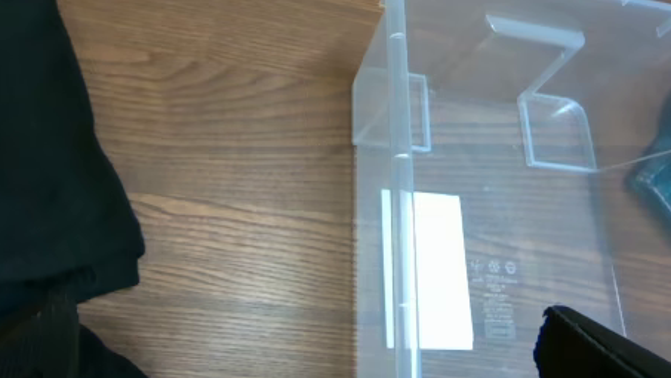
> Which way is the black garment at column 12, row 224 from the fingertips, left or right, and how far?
17.7 centimetres to the left
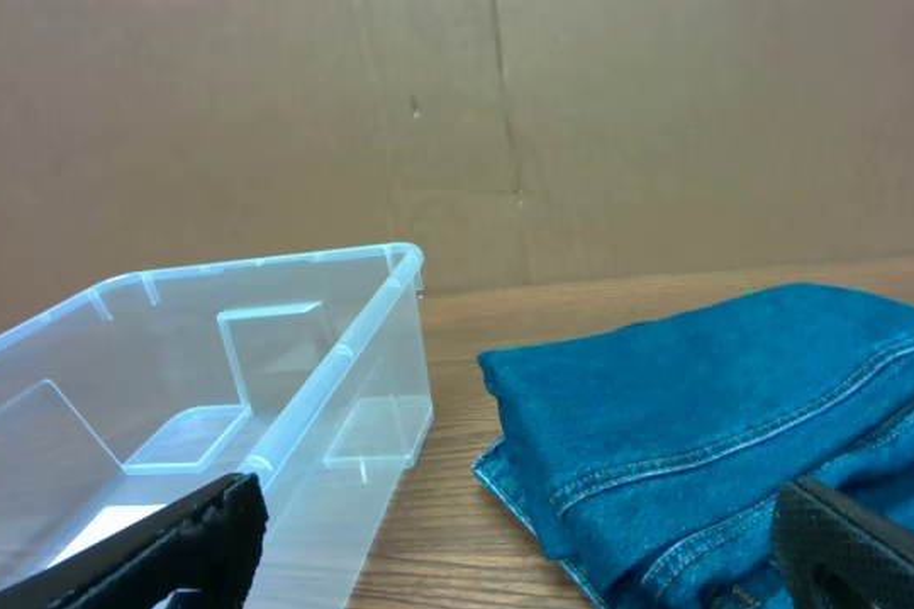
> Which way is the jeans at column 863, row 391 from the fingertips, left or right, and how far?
18.6 centimetres to the right
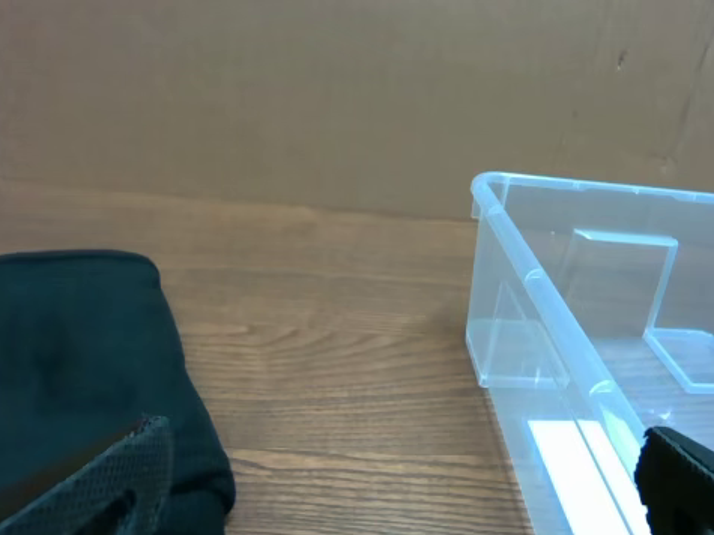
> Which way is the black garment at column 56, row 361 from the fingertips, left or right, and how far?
18.6 centimetres to the left
